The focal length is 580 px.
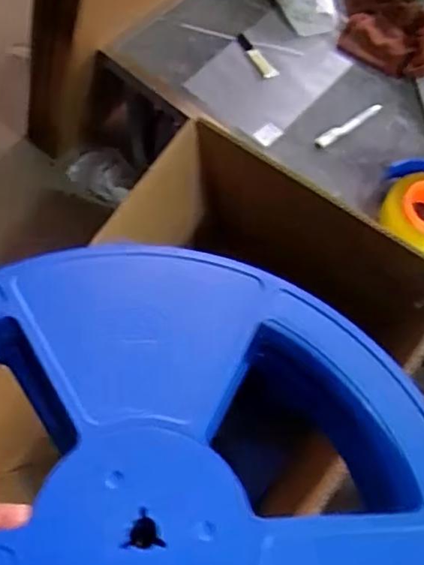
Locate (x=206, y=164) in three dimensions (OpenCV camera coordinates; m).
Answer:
(-0.006, -0.135, 0.655)

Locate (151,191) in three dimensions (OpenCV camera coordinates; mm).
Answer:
(-72, -109, 687)

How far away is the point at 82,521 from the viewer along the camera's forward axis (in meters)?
0.27

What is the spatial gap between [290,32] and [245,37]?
0.08 metres

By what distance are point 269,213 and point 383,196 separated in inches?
10.64

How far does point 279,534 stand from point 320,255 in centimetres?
49.4

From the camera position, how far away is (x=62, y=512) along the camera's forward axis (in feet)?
0.88

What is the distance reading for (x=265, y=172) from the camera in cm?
65.1

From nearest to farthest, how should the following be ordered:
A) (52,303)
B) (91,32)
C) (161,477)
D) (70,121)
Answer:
(161,477) < (52,303) < (91,32) < (70,121)

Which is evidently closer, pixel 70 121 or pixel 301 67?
pixel 301 67

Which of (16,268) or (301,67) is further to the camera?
(301,67)

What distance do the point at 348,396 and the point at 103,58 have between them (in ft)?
2.74

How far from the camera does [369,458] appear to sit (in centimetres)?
35.6

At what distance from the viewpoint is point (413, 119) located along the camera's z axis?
3.005ft

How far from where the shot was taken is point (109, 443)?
0.29 meters

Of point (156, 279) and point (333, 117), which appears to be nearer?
point (156, 279)

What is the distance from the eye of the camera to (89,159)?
134.5 centimetres

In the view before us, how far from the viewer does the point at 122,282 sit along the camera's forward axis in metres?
0.35

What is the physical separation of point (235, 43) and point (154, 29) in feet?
0.46

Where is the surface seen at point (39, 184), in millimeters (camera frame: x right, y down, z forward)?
(-415, -235, 1371)

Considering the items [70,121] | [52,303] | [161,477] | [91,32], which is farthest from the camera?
[70,121]

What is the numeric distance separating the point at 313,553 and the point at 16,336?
19.5cm

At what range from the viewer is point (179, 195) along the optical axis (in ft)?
2.26
